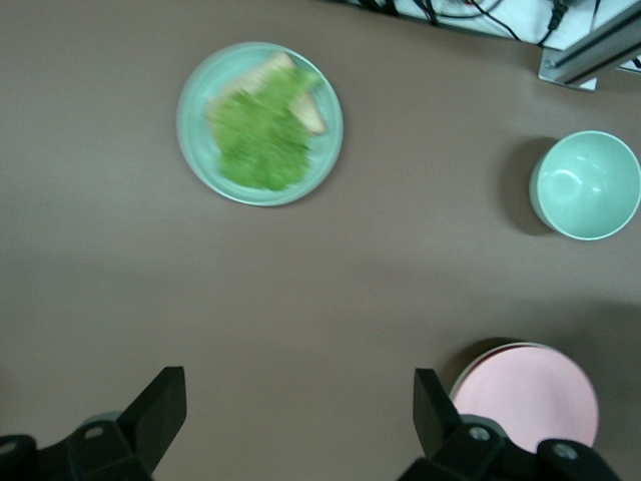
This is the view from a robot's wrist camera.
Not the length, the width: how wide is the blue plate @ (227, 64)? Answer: For the blue plate @ (227, 64), the width is 21.1 cm.
